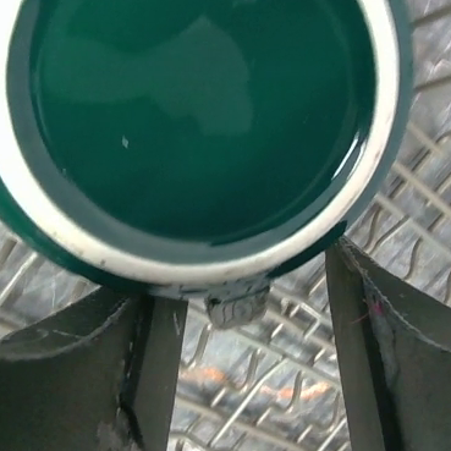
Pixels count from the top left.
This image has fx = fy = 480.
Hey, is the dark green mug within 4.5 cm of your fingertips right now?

No

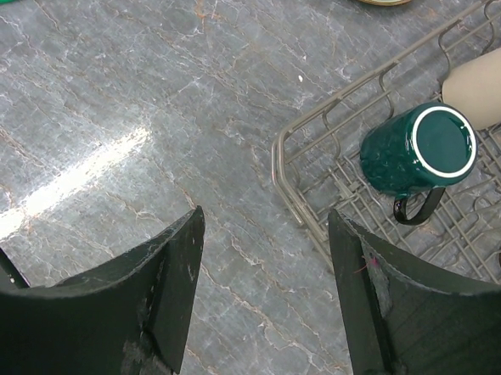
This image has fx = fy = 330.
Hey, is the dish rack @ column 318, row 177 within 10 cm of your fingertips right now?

No

